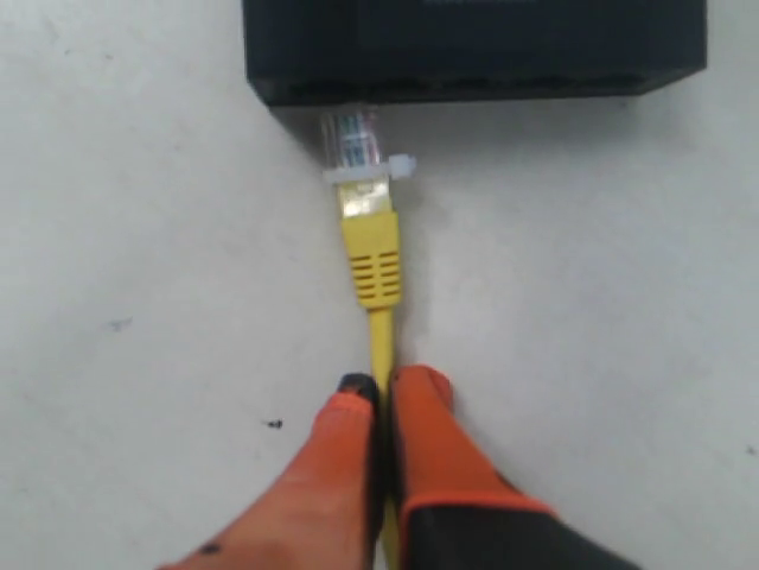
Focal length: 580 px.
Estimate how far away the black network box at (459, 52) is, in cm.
10.4
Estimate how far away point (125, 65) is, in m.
0.12
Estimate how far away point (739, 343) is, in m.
0.13
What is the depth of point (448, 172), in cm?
12.7
